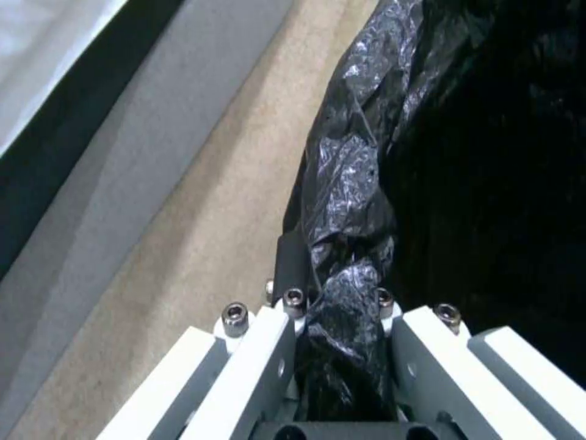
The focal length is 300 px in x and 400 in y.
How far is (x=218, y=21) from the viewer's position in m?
0.50

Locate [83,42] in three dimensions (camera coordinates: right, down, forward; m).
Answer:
(-0.196, -0.126, 0.275)

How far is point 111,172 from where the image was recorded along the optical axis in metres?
0.42

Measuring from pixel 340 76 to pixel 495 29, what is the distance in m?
0.09

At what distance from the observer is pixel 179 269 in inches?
19.14

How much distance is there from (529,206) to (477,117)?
67 mm

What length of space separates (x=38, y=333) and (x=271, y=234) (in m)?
0.34

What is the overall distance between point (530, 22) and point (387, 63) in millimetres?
82

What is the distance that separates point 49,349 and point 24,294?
0.09 m

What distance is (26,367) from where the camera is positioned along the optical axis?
1.343 ft

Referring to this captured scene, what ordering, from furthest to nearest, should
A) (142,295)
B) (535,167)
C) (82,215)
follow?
(142,295), (82,215), (535,167)

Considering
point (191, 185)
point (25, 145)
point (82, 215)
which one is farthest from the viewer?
point (191, 185)

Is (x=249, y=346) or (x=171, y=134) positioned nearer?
(x=249, y=346)

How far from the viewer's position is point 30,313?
0.39m

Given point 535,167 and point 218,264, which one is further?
point 218,264

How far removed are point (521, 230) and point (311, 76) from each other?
1.568 ft

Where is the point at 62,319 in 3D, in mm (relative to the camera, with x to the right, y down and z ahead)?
(-339, 105, 432)

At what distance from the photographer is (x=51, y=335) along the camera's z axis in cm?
42.5

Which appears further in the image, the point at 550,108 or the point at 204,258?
the point at 204,258

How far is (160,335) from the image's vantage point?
1.478 ft

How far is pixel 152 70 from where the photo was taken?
41.7 centimetres

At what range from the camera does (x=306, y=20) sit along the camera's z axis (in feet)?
2.21

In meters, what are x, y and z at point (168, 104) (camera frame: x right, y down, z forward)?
(-0.196, -0.138, 0.464)
